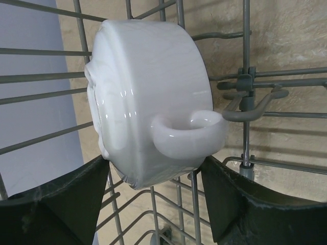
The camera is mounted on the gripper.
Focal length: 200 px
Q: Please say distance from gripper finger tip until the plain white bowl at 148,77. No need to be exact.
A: The distance separating the plain white bowl at 148,77 from the fingertips is 8 centimetres.
